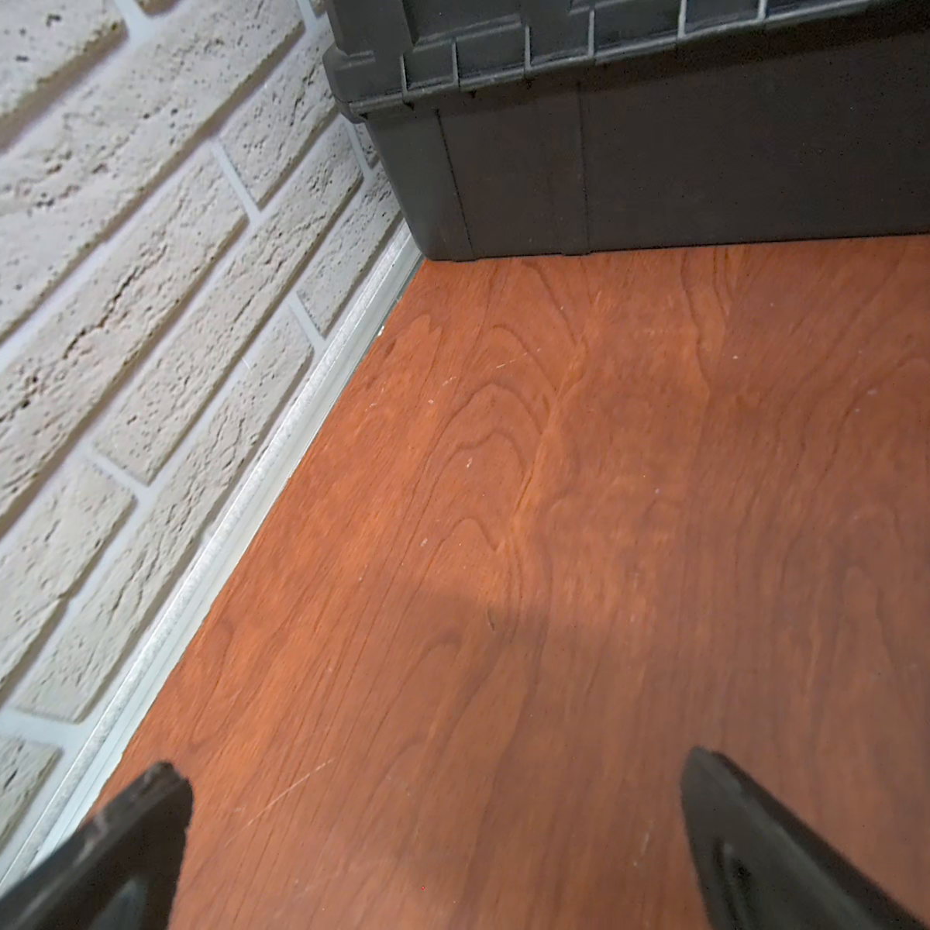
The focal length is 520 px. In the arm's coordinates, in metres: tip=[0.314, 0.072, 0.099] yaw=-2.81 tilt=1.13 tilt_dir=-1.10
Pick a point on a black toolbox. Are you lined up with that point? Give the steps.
Black toolbox: at (756, 120)
Going straight down, the gripper lands at: (527, 820)
Gap right in the picture ≈ 0.131 m
Gap up in the picture ≈ 0.227 m
Picture right, in the arm's axes = (cos(yaw), sin(yaw)) = (cos(-2.81), sin(-2.81)) = (-0.946, -0.326)
Picture up, in the arm's axes = (-sin(yaw), cos(yaw)) = (0.326, -0.946)
Move = gap right × picture right + gap up × picture up = 0.131 × (-0.946, -0.326) + 0.227 × (0.326, -0.946) = (-0.050, -0.257) m
New position = tip + move = (0.314, 0.072) + (-0.050, -0.257) = (0.264, -0.185) m
Distance to move = √((-0.050)² + (-0.257)²) = 0.262 m
Lined up (within 0.02 m)? 0.262 ≥ 0.02, so no
